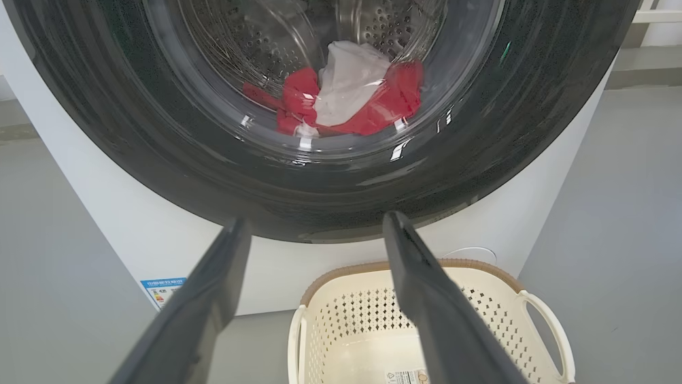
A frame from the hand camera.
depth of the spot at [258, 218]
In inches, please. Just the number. 13.7
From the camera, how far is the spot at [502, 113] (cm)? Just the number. 30.4
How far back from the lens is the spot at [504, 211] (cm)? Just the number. 44.8
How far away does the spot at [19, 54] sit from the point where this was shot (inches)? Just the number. 9.6
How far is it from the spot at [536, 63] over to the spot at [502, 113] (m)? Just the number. 0.049
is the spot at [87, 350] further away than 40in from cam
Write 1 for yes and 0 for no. 0
